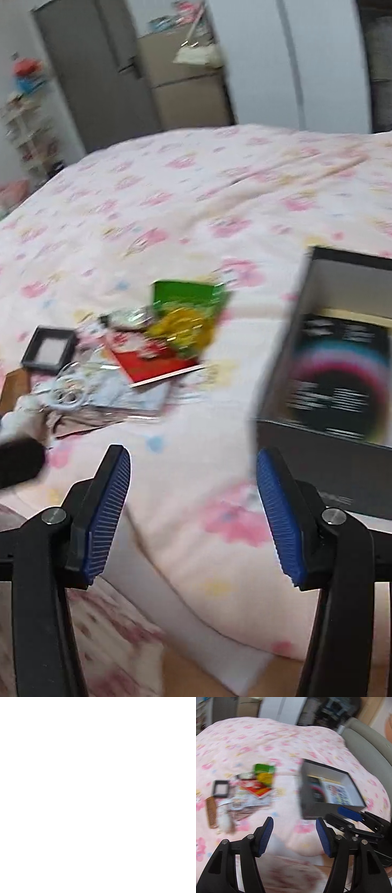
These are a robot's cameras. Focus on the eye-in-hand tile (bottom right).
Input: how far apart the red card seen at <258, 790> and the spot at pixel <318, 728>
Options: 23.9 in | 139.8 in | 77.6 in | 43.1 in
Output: 43.1 in
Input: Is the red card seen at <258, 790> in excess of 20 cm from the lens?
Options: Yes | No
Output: Yes
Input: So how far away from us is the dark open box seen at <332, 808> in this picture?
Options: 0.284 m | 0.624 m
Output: 0.284 m
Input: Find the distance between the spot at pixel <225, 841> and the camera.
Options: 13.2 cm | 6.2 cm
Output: 6.2 cm
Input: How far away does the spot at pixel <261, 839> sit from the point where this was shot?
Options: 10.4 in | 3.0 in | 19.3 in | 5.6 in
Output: 3.0 in
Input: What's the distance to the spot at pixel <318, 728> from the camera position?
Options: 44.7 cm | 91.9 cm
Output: 91.9 cm
